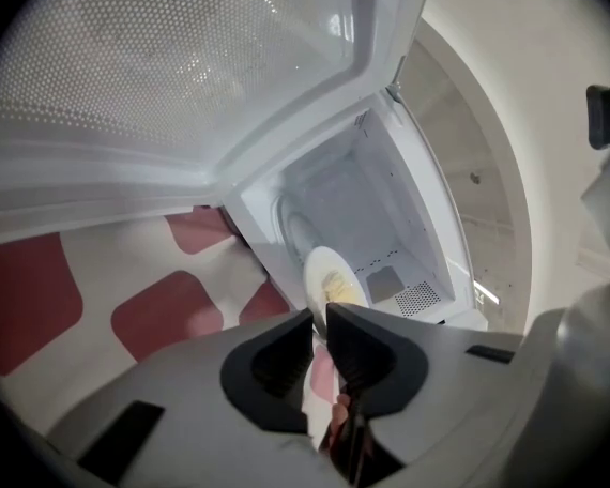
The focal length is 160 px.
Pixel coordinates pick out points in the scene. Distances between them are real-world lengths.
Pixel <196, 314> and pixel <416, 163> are 250 millimetres apart.
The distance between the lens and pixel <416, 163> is 128 millimetres.
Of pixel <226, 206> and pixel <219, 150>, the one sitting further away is pixel <226, 206>.
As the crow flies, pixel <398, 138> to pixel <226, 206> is 206 millimetres.
